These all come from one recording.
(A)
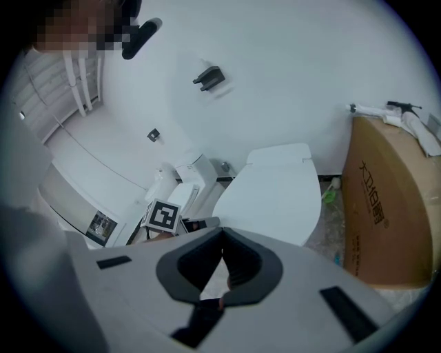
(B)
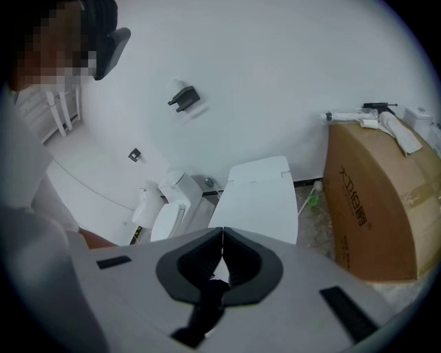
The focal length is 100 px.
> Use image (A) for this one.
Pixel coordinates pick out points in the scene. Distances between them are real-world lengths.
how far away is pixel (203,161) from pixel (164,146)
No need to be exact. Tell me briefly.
Roughly 873 mm.
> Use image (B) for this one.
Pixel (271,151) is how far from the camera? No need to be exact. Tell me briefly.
That's 719 mm.
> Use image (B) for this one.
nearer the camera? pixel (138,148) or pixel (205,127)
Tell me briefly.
Should be pixel (205,127).
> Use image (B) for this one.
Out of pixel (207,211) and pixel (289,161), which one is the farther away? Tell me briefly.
Pixel (207,211) is the more distant one.
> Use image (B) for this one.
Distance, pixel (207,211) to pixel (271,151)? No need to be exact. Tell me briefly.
931 mm or so.
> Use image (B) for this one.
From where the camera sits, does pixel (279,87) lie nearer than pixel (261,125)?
Yes.
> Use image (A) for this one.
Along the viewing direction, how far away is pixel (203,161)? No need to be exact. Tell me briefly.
Estimated at 955 mm.
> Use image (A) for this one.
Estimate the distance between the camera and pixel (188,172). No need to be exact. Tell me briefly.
Estimated at 1004 mm.
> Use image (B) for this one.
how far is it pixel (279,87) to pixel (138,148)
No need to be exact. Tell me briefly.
About 1531 mm apart.
